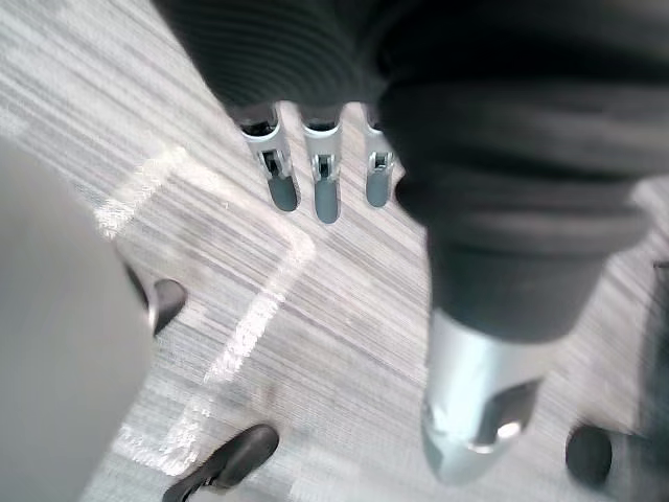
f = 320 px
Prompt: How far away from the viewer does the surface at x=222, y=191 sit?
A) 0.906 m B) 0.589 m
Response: B) 0.589 m

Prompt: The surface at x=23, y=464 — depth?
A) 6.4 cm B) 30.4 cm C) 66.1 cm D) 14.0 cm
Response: D) 14.0 cm

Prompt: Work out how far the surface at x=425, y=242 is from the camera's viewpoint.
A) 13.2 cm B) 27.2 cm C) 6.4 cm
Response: C) 6.4 cm

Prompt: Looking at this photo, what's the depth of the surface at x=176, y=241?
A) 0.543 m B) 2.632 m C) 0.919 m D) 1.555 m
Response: A) 0.543 m

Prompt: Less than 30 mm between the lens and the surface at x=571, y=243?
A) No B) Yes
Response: A) No

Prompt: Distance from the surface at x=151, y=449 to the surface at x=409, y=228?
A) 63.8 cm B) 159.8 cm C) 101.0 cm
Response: A) 63.8 cm

